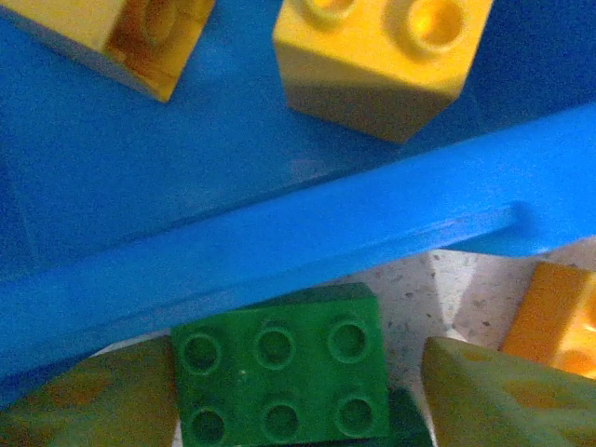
Query: What direction should the gripper shift laterally to get closer to the yellow brick @ (373,67)?
[1] right [2] left
Result: [1]
Query: For the gripper to move toward the yellow brick @ (373,67), is the correct image-space direction up or down?
[1] down [2] up
Result: [2]
Query: Tell me: which way should the gripper move sideways to avoid the orange-yellow brick @ (553,330), left or right?
[1] right [2] left
Result: [2]
Query: To get to the green lego @ (284,372) in this view, which way must the orange-yellow brick @ (553,330) slide, left or right?
[1] left [2] right
Result: [1]
